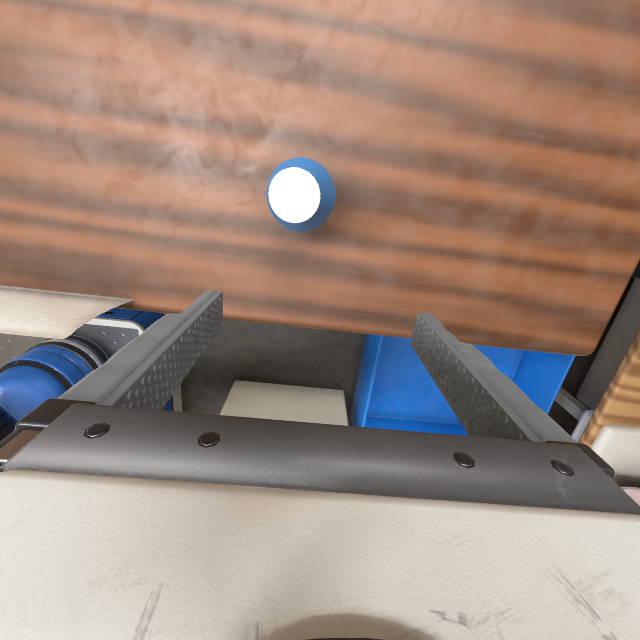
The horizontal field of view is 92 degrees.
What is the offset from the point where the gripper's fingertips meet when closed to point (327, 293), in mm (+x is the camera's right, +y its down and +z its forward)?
(10, -33, 191)

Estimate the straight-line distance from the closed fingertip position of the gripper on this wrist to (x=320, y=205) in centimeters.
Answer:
8.9

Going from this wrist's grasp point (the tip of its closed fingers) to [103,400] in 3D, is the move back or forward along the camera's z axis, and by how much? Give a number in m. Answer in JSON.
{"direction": "back", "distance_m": 0.116}

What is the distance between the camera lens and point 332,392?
50.21 inches

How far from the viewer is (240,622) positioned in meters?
0.040

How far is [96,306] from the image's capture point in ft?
1.168

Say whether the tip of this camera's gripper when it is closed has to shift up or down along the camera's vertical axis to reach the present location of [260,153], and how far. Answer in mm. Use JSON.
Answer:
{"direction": "up", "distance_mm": 182}

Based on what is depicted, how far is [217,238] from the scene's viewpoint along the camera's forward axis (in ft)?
1.221

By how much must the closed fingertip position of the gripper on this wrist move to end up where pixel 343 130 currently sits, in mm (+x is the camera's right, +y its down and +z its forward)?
(25, -202, 123)

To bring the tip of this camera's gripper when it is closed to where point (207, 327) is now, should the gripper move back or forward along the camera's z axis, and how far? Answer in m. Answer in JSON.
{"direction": "back", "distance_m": 0.035}

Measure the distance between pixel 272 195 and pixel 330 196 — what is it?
3.01 inches

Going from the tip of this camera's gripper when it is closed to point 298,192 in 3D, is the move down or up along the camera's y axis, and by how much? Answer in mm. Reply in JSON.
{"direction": "up", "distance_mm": 77}

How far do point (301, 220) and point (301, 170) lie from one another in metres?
0.028

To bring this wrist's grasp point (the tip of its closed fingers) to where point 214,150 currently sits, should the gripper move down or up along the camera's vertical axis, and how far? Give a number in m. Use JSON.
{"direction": "up", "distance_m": 0.184}

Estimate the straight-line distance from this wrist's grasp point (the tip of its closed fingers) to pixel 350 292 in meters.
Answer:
0.198

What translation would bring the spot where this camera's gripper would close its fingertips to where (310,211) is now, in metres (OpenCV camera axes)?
(-0.006, -0.066, -0.017)

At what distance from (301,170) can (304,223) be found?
6.4cm

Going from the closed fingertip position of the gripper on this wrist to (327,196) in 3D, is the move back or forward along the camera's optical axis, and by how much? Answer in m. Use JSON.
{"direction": "forward", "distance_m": 0.035}

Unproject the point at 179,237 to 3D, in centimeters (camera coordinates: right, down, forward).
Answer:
(-16.9, -9.9, 37.1)

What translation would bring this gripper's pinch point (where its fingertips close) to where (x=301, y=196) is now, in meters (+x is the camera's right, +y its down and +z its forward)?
(-0.011, -0.074, -0.020)
